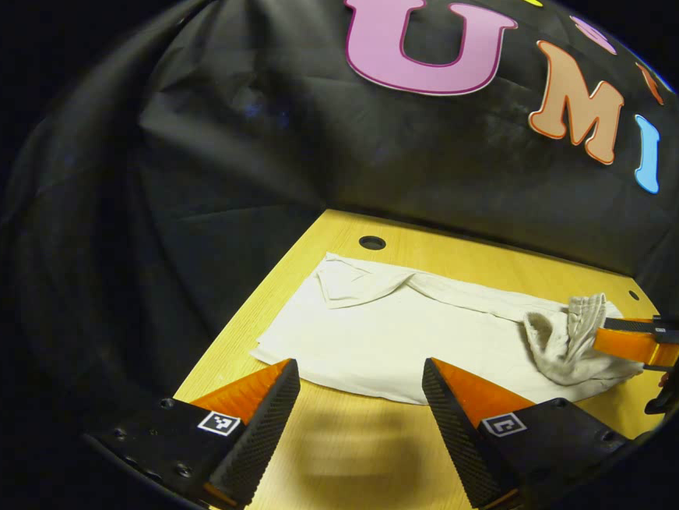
The depth gap between the spot at (406, 426) and the farther spot at (471, 363) is 59 mm.
In camera coordinates, the spot at (425, 130) has a depth of 400 mm.
Of the spot at (502, 273) and the spot at (355, 365), the one sitting further away is the spot at (502, 273).
The z-distance from the camera to the spot at (211, 396) is 93 mm.
The spot at (289, 132) sits 476 mm from the camera.
